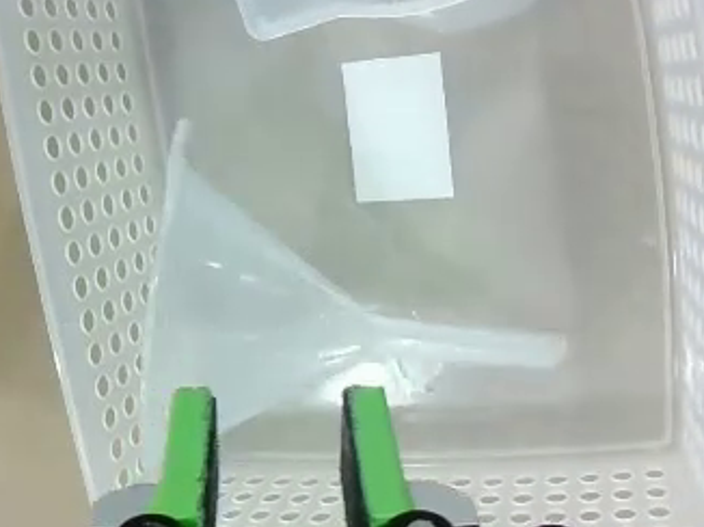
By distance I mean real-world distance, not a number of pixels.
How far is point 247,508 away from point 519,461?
0.355 ft

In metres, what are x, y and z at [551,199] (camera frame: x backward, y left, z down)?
(-0.271, -0.071, -0.022)

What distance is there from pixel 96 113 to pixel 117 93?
17mm

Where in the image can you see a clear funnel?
[249, 292]

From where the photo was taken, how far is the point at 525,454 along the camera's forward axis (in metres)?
0.296

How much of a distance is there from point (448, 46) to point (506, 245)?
0.242 ft

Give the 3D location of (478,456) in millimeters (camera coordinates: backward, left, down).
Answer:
(-301, -51, 76)

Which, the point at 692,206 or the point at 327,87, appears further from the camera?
the point at 327,87

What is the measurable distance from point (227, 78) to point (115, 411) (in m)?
0.132

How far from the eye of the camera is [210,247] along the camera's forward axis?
0.308 metres

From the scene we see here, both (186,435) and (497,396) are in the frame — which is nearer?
(186,435)

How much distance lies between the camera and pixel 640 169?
0.261m

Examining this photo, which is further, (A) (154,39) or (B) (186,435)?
(A) (154,39)

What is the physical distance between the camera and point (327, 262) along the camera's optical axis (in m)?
0.298

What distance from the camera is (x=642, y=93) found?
255 millimetres

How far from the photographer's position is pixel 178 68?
0.963 ft

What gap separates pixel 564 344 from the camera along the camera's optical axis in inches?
11.13

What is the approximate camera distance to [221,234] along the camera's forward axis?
0.306 m
